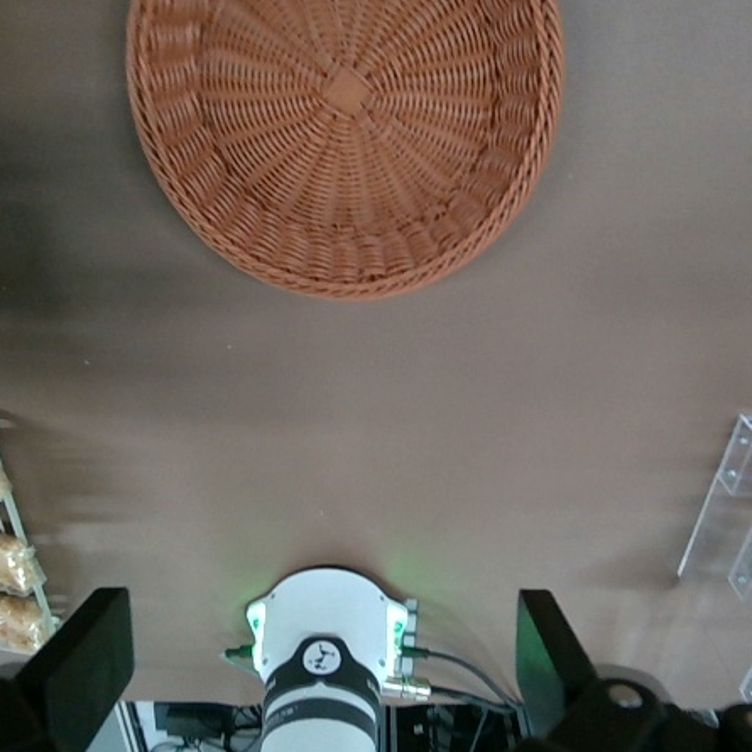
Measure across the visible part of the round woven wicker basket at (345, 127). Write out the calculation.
True span ≈ 28.7 cm
Edges: (141, 136), (551, 136)
Span in the image = 551 - 141 = 410 px
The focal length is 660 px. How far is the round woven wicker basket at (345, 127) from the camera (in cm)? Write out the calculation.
Distance from the camera = focal length × true span / span in the image = 660 × 28.7 / 410 = 46.2 cm
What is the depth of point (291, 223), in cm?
52.4
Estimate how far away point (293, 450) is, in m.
0.66
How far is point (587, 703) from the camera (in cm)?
10.4
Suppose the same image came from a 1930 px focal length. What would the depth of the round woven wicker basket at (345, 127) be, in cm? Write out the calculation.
Distance from the camera = focal length × true span / span in the image = 1930 × 28.7 / 410 = 135.1 cm
